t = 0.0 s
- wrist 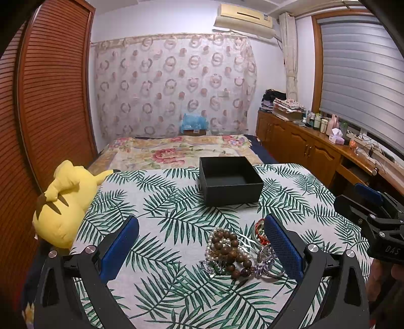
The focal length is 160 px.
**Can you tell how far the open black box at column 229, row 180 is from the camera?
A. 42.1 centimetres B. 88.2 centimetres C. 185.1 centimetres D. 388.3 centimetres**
A

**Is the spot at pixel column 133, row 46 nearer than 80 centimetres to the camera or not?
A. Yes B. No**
B

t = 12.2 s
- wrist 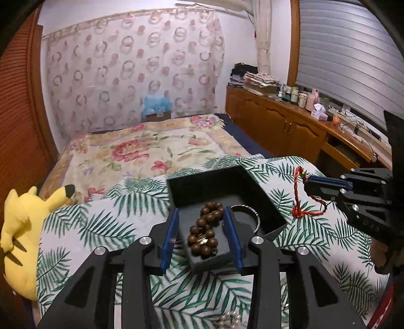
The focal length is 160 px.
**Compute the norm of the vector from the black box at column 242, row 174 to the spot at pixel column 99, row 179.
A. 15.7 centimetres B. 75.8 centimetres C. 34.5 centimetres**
B

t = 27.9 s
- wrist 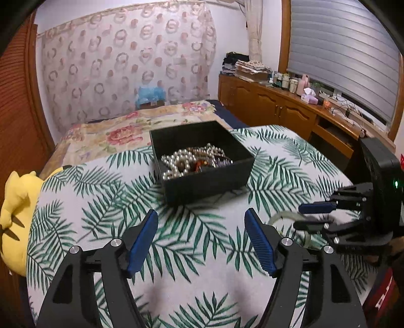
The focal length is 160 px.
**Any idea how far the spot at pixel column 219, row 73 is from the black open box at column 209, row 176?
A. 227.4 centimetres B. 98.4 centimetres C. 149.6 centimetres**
A

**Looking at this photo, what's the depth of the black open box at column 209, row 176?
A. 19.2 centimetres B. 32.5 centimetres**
A

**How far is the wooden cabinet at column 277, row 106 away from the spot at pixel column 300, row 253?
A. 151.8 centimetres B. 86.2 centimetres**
A

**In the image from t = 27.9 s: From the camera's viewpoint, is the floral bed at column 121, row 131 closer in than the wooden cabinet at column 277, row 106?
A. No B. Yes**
B

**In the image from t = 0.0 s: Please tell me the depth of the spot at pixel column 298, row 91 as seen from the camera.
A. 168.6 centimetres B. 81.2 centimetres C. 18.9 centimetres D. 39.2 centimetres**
A

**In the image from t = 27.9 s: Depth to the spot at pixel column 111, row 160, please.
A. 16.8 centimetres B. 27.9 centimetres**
B

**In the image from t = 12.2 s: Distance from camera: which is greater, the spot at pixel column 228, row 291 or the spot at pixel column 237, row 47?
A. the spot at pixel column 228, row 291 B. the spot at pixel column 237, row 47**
B

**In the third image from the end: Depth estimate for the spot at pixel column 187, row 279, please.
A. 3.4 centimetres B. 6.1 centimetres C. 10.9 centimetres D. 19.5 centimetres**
D

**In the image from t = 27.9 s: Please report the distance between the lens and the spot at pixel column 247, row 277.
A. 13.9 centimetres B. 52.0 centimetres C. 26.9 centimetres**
A

